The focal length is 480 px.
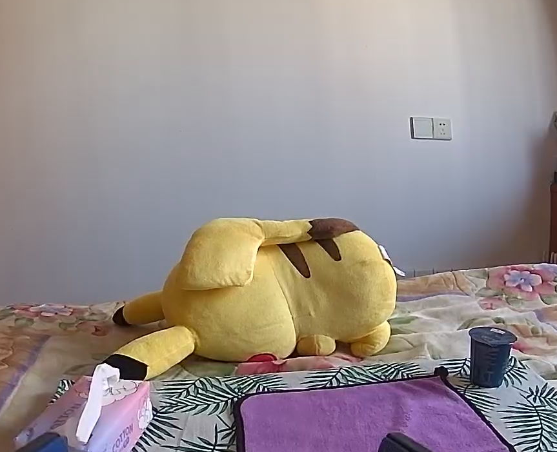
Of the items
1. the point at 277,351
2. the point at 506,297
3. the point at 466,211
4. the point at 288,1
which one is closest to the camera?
the point at 277,351

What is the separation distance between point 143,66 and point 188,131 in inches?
12.17

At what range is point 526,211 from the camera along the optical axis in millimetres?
1867

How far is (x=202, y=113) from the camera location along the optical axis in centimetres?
172.1

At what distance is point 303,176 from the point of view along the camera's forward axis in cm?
178.2

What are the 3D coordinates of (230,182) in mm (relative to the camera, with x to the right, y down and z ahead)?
(-174, -161, 1762)

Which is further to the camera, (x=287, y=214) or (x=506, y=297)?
(x=287, y=214)

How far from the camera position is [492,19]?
1.763m

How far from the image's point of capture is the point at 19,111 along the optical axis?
5.390ft

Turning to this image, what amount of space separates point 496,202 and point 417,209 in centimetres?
36.6

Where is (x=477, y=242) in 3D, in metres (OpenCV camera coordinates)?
(0.821, 0.036, 1.867)

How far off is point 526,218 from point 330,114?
0.935 m

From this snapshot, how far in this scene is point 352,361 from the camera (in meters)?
0.747

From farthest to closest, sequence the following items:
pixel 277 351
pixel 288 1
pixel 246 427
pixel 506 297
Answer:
pixel 288 1
pixel 506 297
pixel 277 351
pixel 246 427

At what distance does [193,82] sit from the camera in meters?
1.702

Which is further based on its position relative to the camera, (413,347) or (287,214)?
(287,214)

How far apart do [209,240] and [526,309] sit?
0.682 metres

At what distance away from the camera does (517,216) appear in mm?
1868

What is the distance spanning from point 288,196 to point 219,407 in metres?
1.282

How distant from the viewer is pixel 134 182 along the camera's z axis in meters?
1.728

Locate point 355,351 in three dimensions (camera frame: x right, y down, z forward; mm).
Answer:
(131, 206, 778)

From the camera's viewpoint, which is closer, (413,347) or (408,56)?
(413,347)

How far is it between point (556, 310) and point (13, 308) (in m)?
1.188
